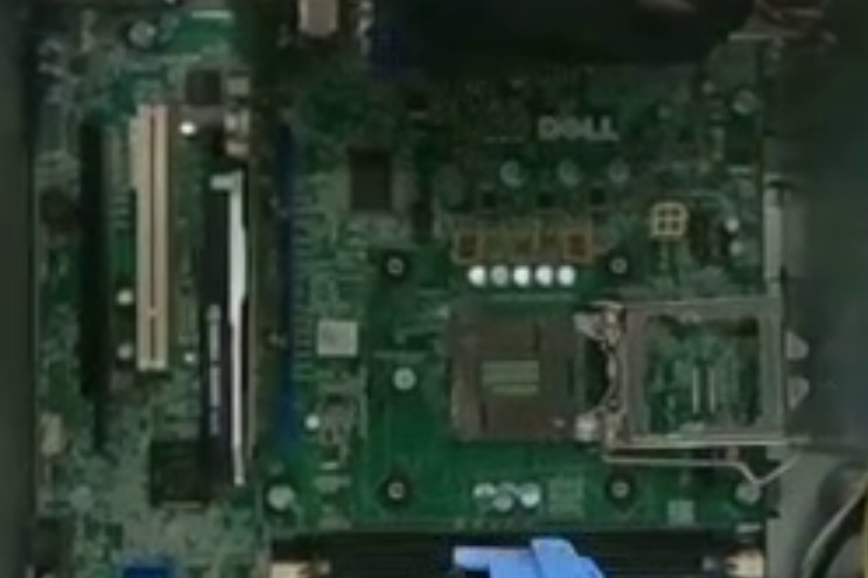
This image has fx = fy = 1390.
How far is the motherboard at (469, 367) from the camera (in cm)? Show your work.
True span: about 24.9 cm
Edges: (41, 364), (787, 370)
Apparent span = sqrt((787 - 41)^2 + (370 - 364)^2) = 746 px
Distance from the camera = focal length * true span / apparent span = 1390 * 24.9 / 746 = 46.4 cm
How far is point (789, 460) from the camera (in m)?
0.46
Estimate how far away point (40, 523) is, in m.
0.46
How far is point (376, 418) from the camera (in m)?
0.47
